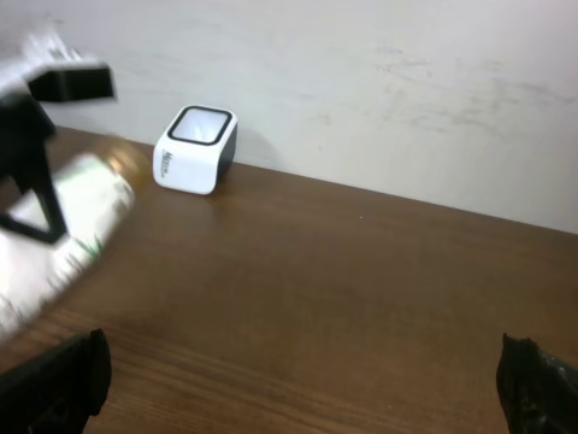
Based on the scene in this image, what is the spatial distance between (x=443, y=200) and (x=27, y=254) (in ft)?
1.78

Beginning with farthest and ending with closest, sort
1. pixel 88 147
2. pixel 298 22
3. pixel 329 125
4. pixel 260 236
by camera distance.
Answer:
1. pixel 88 147
2. pixel 329 125
3. pixel 298 22
4. pixel 260 236

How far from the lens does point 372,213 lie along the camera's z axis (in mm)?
552

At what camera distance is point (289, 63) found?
1.848 ft

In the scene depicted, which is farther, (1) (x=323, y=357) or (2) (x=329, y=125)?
(2) (x=329, y=125)

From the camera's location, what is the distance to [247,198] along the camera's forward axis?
54.4cm

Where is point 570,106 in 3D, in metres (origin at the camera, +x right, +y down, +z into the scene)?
(0.373, -0.146, 0.508)

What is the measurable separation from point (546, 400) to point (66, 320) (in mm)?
338

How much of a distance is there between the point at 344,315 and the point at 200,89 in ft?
1.40

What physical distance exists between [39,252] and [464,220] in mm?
530

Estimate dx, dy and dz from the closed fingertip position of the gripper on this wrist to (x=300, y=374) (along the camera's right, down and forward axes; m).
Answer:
(0.008, 0.085, 0.203)

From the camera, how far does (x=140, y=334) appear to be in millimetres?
314

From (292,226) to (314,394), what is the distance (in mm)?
240

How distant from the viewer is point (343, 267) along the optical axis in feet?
1.41

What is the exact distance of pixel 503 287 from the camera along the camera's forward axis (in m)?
0.43

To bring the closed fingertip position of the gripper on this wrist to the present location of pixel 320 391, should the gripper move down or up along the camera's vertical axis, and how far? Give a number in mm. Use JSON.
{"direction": "down", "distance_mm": 94}

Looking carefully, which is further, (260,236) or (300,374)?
(260,236)

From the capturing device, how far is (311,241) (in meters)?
0.47

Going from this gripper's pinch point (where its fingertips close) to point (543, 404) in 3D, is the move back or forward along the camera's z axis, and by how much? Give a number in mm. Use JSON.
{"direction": "back", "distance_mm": 19}

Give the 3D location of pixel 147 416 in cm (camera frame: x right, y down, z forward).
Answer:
(-9.2, 13.0, 25.5)

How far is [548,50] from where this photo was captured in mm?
486

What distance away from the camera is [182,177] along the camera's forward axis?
20.68 inches

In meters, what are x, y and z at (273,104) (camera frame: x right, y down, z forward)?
(-0.023, -0.172, 0.596)

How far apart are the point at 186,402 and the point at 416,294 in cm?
24.8

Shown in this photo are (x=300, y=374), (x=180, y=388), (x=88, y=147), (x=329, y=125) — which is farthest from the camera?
(x=88, y=147)

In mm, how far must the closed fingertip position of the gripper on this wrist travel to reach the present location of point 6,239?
232

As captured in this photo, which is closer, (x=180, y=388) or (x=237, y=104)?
(x=180, y=388)
